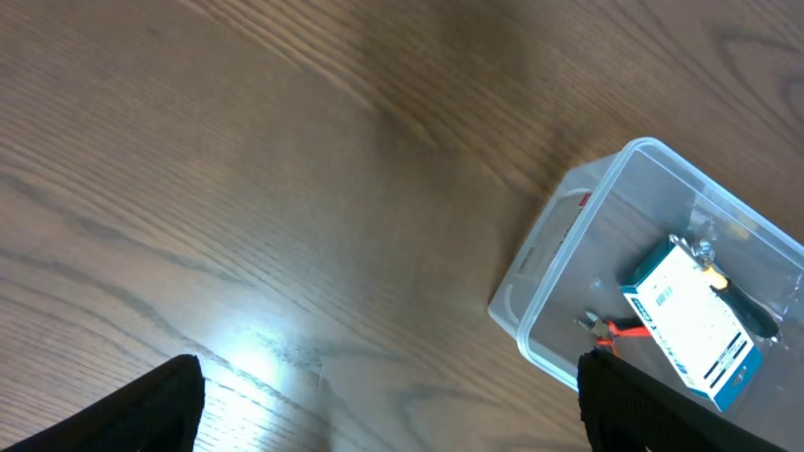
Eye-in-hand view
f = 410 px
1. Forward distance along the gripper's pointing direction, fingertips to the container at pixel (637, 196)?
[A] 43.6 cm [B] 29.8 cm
[B] 29.8 cm
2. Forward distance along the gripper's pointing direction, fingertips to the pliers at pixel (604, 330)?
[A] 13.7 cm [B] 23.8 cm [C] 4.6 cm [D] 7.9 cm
[B] 23.8 cm
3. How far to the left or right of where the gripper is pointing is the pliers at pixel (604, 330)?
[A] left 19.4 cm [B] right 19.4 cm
[B] right 19.4 cm
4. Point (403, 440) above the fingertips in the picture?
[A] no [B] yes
[A] no
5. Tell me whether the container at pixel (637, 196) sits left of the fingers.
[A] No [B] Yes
[A] No
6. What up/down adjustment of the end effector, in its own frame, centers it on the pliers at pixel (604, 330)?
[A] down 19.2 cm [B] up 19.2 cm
[A] down 19.2 cm
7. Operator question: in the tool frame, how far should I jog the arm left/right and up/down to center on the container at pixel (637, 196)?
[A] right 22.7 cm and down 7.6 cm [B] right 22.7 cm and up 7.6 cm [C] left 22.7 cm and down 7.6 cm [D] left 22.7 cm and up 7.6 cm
[A] right 22.7 cm and down 7.6 cm
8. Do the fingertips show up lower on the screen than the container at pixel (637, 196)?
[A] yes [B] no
[A] yes
